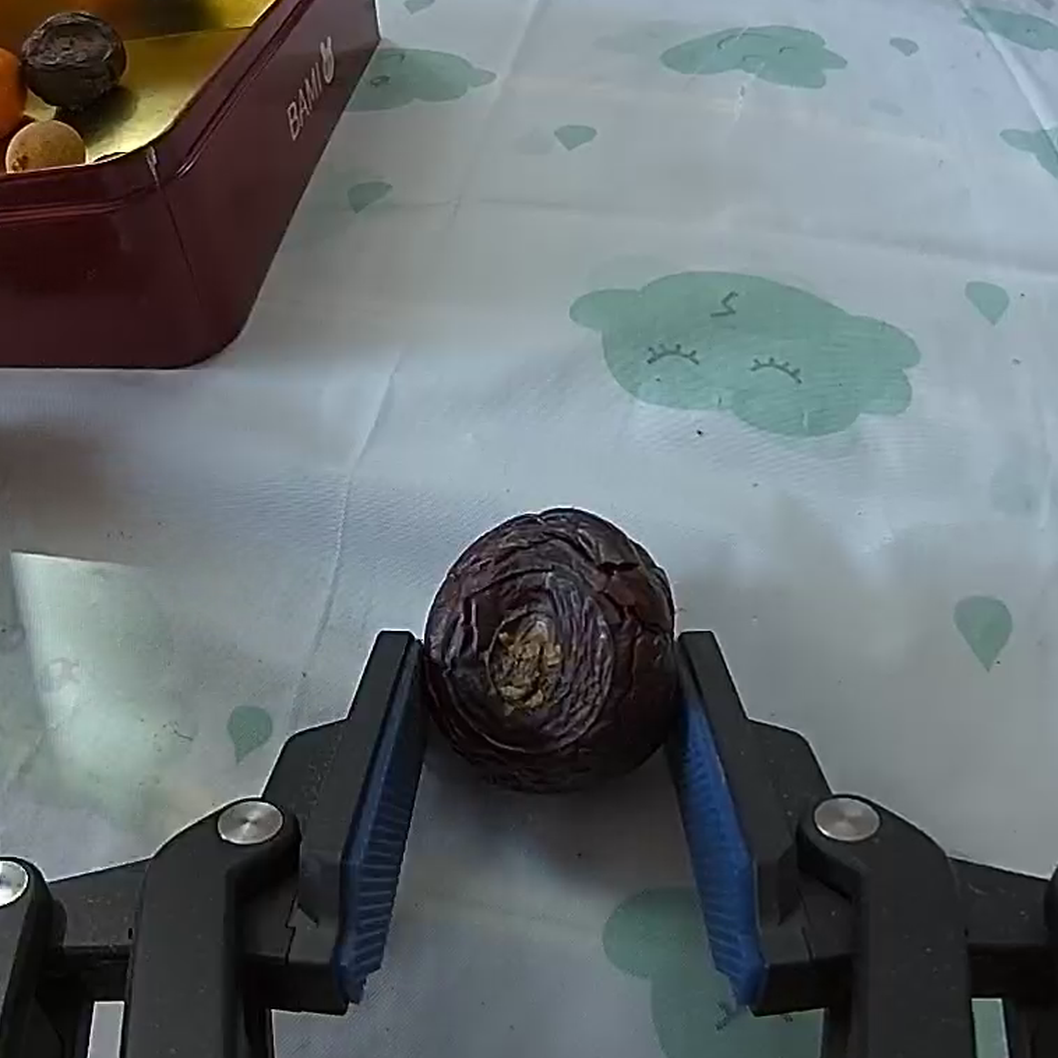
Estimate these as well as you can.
In the real world, how wide is the wrinkly dark fruit seen at <550, 674>?
(a) 4.7 cm
(b) 3.3 cm
(b) 3.3 cm

Depth-wise, which is further back, the dark wrinkled fruit seen at <70, 56> or the wrinkly dark fruit seen at <550, 674>?
(a) the dark wrinkled fruit
(b) the wrinkly dark fruit
(a) the dark wrinkled fruit

Length of the straight line joining the wrinkly dark fruit seen at <550, 674> and the dark wrinkled fruit seen at <70, 56>?
(a) 26.1 cm
(b) 4.1 cm
(c) 14.1 cm
(d) 7.6 cm
(a) 26.1 cm

